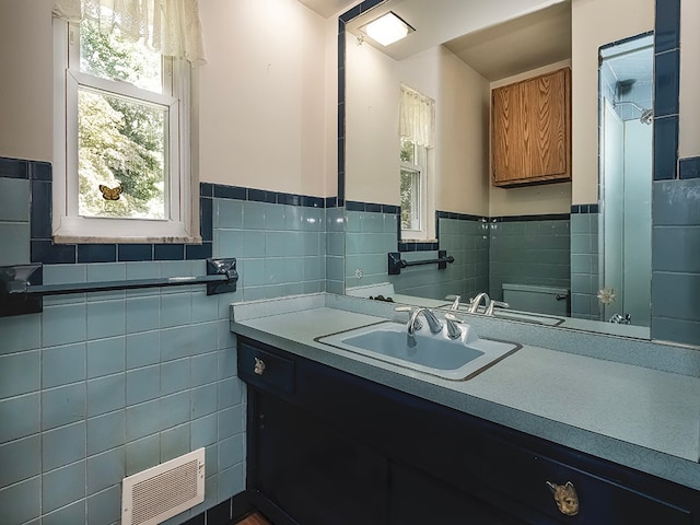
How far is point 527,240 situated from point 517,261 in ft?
0.31

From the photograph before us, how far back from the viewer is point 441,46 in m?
1.72

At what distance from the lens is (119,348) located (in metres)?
1.34

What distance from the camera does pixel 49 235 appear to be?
46.9 inches

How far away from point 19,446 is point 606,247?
6.45 ft

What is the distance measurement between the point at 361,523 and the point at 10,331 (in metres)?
1.22

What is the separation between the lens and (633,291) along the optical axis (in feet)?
3.85

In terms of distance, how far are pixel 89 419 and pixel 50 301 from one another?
426 mm

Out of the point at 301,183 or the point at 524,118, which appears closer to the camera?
the point at 524,118

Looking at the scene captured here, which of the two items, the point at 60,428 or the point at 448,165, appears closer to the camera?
the point at 60,428

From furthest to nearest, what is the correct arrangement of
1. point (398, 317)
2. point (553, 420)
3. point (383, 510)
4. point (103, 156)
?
point (398, 317)
point (103, 156)
point (383, 510)
point (553, 420)

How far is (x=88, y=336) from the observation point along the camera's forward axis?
4.18 feet

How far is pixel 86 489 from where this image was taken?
50.8 inches

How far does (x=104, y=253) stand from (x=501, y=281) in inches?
58.5

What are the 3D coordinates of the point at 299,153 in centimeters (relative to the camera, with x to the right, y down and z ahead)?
(-25, -55, 190)

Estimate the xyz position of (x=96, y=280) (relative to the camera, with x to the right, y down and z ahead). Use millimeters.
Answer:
(-857, 61, 1284)

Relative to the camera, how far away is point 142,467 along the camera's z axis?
1.41 m

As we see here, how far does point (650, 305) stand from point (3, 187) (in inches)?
75.5

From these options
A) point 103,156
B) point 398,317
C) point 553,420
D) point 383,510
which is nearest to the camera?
point 553,420

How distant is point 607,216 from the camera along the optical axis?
1.26m

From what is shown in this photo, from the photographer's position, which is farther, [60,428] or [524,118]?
[524,118]

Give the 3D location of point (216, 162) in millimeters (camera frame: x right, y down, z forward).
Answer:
(-556, -416, 1575)

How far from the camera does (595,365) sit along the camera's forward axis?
1111mm
